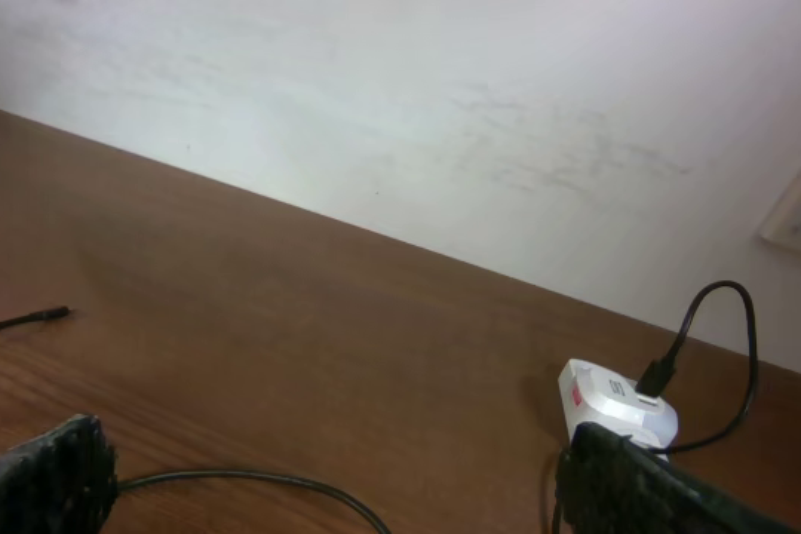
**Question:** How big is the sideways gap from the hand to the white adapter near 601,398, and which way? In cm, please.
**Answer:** right: 18.1 cm

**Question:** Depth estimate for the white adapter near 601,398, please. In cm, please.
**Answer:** ~33.6 cm

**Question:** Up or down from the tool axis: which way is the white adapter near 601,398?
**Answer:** down

